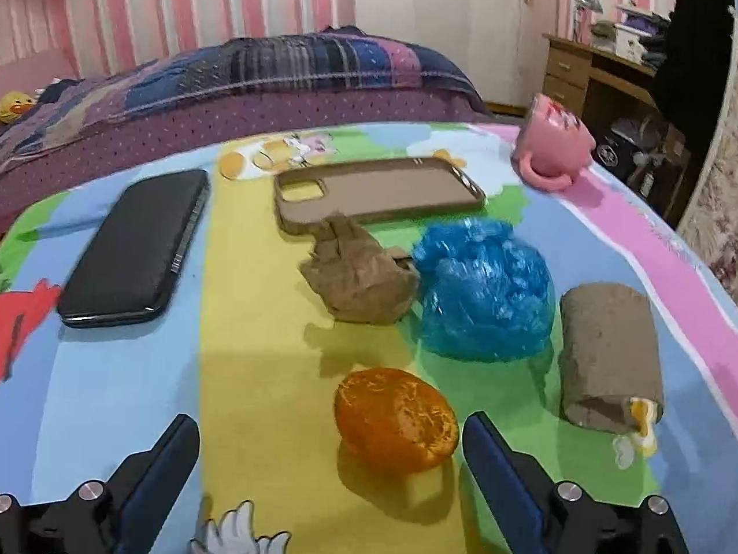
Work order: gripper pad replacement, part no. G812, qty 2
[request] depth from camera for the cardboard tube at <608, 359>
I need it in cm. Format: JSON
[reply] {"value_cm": 10.5}
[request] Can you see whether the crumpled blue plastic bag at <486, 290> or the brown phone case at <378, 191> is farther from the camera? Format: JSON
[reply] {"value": "brown phone case"}
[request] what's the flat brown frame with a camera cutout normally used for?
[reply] protecting a phone
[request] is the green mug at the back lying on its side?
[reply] The mug lying on its side is pink, not green.
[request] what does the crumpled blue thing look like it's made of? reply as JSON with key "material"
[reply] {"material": "plastic"}
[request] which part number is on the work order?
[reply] The part number is G812.
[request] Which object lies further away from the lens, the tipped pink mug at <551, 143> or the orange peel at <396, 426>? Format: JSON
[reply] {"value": "tipped pink mug"}
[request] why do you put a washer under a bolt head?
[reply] It spreads the clamping load and protects the surface underneath.
